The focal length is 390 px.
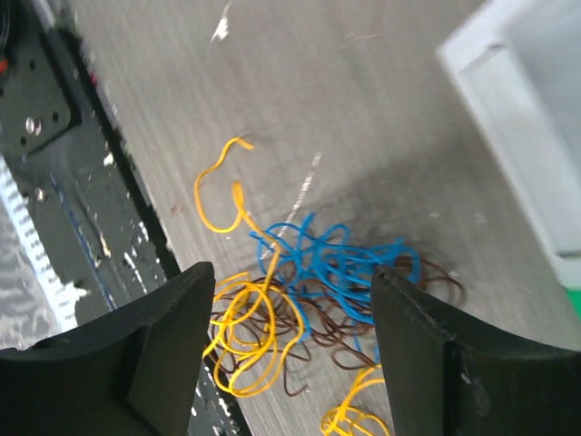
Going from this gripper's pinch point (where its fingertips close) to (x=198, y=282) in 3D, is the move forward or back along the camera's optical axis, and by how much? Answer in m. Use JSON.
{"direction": "back", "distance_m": 0.023}

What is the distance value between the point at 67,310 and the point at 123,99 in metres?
0.181

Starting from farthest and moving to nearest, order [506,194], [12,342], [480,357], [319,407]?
[12,342], [319,407], [506,194], [480,357]

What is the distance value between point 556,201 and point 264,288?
14.8 centimetres

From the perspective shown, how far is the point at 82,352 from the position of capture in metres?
0.063

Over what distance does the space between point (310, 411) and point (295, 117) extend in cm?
19.2

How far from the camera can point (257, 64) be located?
0.233 meters

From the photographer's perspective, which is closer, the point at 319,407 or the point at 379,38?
the point at 379,38

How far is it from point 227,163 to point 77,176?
0.129 meters

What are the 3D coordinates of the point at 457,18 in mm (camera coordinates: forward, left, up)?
(192, -82, 98)

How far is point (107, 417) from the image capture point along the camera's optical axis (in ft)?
0.222

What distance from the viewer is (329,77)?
22.0cm

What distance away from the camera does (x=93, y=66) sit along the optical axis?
0.277 m

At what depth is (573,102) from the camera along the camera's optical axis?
18.0 cm

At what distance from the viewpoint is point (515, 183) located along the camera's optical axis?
0.168 m

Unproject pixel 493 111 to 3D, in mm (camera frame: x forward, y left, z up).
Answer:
(162, -85, 45)

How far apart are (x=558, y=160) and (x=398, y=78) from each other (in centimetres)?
9.0

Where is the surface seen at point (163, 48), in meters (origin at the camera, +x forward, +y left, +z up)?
(0.254, 0.081, 0.109)

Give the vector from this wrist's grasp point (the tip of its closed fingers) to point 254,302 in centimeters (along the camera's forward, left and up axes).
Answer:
(10.1, 2.2, -3.4)

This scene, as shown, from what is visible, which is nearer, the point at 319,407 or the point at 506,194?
the point at 506,194

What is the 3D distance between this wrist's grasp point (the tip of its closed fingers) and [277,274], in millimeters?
94

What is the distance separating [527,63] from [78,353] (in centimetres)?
21.1

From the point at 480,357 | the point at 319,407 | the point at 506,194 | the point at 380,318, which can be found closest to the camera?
the point at 480,357

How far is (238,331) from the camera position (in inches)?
10.74

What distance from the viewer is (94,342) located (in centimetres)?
7.2

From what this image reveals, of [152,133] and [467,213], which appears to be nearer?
[467,213]

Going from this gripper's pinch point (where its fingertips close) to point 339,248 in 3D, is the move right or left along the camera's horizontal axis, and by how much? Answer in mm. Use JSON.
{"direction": "right", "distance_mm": 28}
